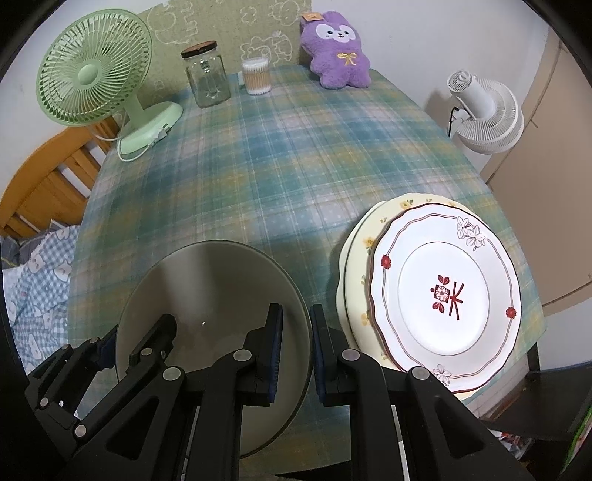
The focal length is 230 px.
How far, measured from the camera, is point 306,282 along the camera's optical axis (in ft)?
0.72

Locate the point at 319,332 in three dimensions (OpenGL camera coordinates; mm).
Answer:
(10, -32, -89)

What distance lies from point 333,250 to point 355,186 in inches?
3.68

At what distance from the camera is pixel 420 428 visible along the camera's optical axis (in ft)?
0.14

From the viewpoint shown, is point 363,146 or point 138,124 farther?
point 138,124

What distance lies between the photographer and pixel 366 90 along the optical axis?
0.38 m

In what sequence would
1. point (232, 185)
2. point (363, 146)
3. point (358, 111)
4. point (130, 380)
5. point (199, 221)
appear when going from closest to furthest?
point (130, 380) → point (199, 221) → point (232, 185) → point (363, 146) → point (358, 111)

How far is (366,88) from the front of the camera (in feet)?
1.27

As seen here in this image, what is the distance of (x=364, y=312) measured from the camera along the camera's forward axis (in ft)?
0.54

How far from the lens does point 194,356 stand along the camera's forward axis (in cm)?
14.7

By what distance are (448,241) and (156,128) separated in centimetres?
51.1

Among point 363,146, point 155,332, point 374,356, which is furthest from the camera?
point 363,146

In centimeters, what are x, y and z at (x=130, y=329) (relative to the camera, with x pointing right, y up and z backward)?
(-10.5, -4.9, -11.2)

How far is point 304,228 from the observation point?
24.5 cm

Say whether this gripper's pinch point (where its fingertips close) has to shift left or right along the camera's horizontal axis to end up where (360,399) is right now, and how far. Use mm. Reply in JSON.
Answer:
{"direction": "right", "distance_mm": 18}

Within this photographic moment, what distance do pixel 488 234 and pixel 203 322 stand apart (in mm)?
278

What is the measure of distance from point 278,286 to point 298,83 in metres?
0.48

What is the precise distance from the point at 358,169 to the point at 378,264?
0.16 m

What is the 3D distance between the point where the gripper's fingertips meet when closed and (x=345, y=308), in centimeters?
5.7

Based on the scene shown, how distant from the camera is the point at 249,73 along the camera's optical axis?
33.6 centimetres

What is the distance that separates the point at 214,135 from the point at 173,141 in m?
0.09

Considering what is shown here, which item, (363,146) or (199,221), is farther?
(363,146)

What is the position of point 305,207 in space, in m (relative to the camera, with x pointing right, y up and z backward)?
(0.013, 0.053, -0.257)

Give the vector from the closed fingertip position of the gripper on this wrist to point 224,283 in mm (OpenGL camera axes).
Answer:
(-45, 18, -7)

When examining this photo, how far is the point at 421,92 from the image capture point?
538 millimetres

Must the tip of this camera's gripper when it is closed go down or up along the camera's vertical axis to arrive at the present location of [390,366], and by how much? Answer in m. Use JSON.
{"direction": "down", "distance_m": 0.045}

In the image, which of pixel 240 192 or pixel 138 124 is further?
pixel 138 124
